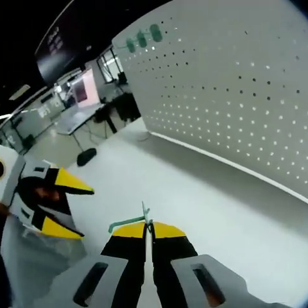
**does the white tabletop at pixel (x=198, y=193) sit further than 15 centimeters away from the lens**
Yes

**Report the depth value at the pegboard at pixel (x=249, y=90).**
16.0 centimeters

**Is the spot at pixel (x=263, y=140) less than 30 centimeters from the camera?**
Yes

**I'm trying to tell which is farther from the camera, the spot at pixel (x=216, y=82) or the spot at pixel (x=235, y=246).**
The spot at pixel (x=216, y=82)

